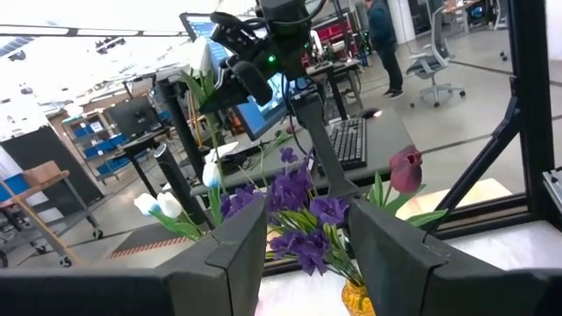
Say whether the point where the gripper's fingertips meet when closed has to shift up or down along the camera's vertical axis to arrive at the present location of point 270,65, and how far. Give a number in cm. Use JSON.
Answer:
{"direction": "up", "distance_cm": 16.2}

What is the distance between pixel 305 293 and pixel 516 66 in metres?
0.569

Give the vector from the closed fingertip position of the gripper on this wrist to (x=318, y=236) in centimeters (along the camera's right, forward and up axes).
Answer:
(3.1, 22.3, -7.0)

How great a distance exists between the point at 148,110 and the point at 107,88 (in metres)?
1.526

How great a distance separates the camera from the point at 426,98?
3999 millimetres

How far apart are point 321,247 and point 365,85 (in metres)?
5.409

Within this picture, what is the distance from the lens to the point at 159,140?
13.023 feet

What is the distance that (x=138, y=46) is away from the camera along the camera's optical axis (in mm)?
4676

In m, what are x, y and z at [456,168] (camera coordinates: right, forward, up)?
(1.412, 2.308, -0.068)

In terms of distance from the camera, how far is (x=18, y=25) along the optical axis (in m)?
2.758

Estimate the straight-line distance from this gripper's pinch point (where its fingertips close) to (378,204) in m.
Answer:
0.332

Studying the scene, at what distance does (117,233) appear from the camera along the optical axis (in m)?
3.744

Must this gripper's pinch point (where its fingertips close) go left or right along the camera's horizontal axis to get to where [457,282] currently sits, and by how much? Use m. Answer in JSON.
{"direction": "right", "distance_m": 0.021}

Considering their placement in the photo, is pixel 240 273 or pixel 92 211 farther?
pixel 92 211

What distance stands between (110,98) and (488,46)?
679.7cm

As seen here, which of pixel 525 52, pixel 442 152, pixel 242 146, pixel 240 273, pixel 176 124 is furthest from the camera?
pixel 442 152

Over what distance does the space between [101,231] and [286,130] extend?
12.941 ft

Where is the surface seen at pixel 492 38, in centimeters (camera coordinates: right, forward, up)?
(388.4, 523.0, 227.9)

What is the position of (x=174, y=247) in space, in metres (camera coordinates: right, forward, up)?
(-1.102, 2.857, -0.873)

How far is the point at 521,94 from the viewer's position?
0.470 meters

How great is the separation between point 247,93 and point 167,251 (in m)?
2.838

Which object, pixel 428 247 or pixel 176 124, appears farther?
pixel 176 124

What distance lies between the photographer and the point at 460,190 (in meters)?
0.544

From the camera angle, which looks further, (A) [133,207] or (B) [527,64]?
(A) [133,207]

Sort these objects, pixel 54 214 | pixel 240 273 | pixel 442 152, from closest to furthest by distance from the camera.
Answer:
pixel 240 273 → pixel 442 152 → pixel 54 214

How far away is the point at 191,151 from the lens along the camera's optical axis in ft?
3.419

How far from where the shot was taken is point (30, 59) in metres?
4.442
